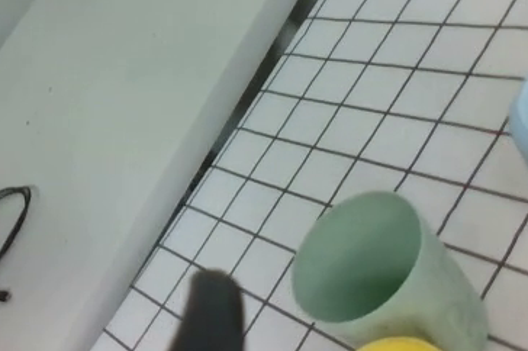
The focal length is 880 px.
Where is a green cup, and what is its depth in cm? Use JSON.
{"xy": [374, 276], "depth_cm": 46.4}
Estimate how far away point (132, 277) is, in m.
0.771
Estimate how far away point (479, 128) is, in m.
0.544
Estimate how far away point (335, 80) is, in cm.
67.1
